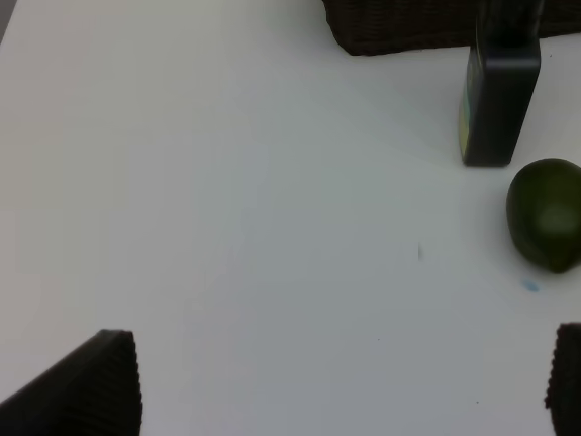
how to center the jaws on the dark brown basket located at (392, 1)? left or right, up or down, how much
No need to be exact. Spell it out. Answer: Right five centimetres, up three centimetres.
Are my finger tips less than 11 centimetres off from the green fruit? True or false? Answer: False.
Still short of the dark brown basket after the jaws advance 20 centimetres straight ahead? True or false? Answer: True.
